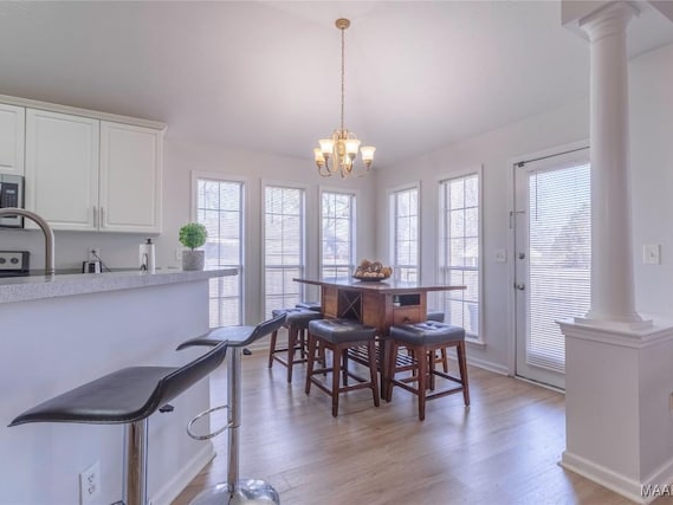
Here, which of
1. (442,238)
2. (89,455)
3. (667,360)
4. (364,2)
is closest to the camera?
(89,455)

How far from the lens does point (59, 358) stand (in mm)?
1248

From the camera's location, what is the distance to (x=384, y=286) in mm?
2893

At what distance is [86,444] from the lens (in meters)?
1.36

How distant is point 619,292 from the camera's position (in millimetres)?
1992

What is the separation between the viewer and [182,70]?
3241 millimetres

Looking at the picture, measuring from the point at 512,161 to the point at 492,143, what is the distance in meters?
0.33

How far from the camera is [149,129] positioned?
11.6 feet

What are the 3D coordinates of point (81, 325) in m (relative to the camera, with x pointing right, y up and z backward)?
(-0.90, -0.26, -1.34)

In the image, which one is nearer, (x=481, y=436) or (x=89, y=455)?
(x=89, y=455)

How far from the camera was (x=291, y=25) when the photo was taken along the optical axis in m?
3.06

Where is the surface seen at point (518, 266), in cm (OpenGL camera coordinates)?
(173, -13, -356)

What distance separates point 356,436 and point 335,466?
362 mm

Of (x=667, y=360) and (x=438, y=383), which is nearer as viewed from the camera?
(x=667, y=360)

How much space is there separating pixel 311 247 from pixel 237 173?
1.31 metres

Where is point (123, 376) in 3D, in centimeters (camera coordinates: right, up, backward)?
(-68, -40, -121)

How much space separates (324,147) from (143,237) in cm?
222

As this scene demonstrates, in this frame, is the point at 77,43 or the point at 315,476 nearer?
the point at 315,476

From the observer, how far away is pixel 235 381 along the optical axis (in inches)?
69.8

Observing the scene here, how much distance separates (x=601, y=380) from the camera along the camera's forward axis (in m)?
1.96

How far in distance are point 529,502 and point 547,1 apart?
295 centimetres

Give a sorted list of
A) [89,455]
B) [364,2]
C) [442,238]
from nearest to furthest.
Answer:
[89,455]
[364,2]
[442,238]

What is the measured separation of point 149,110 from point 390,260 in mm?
3350
